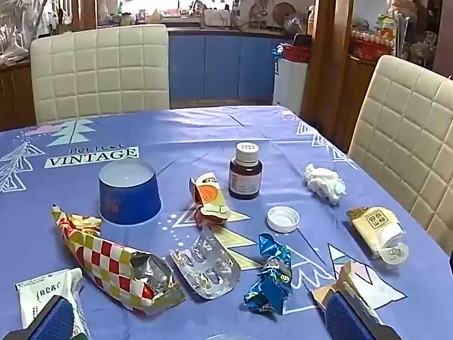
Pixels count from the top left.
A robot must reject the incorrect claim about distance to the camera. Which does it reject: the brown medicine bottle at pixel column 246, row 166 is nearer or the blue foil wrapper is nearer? the brown medicine bottle is nearer
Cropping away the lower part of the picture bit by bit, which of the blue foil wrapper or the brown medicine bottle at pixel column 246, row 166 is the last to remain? the brown medicine bottle
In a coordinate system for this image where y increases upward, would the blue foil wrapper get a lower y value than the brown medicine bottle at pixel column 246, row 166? yes
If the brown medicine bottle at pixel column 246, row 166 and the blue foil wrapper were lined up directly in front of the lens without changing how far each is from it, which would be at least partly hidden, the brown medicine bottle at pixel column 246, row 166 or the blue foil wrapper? the brown medicine bottle
